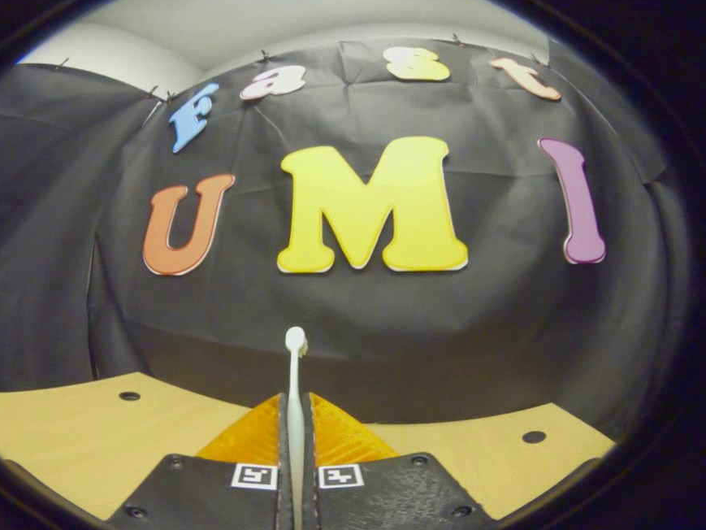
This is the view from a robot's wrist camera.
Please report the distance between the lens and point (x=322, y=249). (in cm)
About 48.3 centimeters
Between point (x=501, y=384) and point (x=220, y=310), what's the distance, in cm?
About 60.6 centimeters
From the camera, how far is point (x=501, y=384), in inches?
About 15.2 inches
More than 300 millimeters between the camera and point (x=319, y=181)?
Yep
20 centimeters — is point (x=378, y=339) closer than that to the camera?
Nope
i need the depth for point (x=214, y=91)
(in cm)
About 69.4 centimeters
